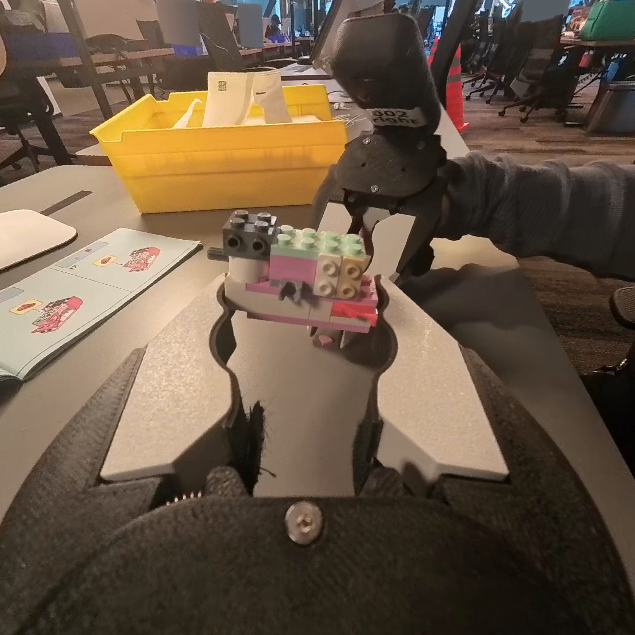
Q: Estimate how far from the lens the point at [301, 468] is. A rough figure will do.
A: 7 in
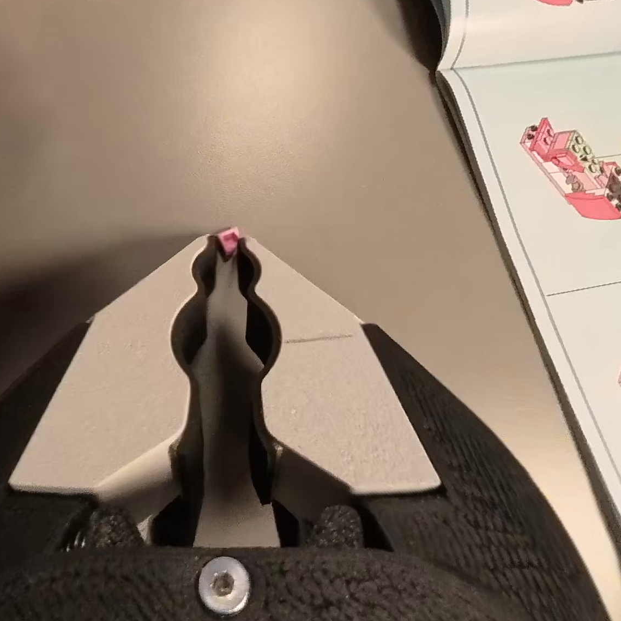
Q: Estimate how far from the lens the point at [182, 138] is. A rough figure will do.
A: 6 in
